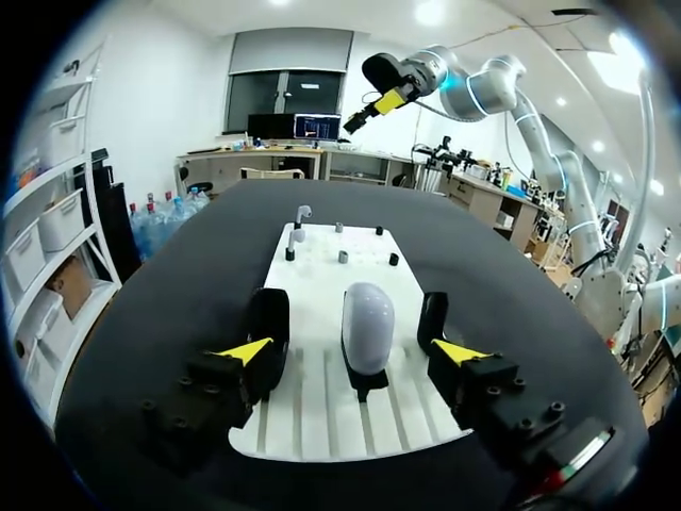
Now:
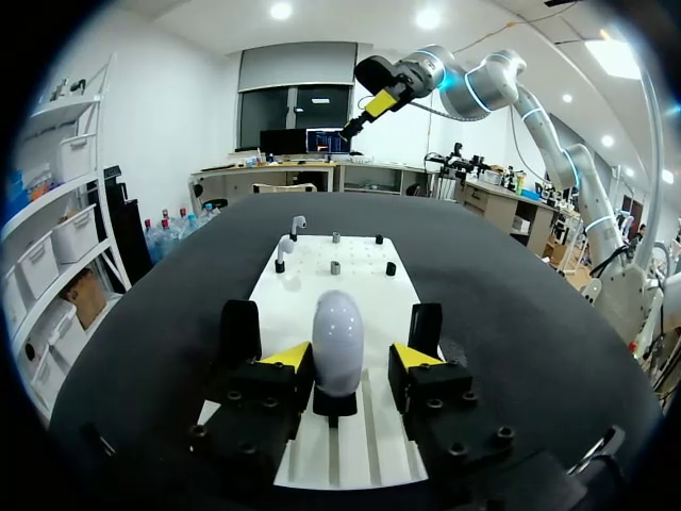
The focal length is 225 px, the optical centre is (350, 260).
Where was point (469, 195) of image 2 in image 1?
[455, 188]
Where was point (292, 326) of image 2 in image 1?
[310, 312]
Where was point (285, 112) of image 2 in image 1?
[275, 96]
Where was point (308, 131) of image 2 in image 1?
[296, 116]
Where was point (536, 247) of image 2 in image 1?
[519, 242]
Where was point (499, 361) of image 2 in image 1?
[491, 344]
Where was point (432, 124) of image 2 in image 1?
[422, 116]
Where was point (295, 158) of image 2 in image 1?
[282, 142]
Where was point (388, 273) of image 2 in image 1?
[391, 263]
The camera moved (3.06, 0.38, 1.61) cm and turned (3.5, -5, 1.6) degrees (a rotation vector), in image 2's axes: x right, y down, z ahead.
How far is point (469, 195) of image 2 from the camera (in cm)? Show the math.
In image 1: (455, 188)
Lens distortion: too large to triangulate
Estimated depth ≈ 181.9 cm
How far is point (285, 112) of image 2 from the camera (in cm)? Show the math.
In image 1: (275, 96)
Lens distortion: too large to triangulate
Estimated depth ≈ 242.2 cm
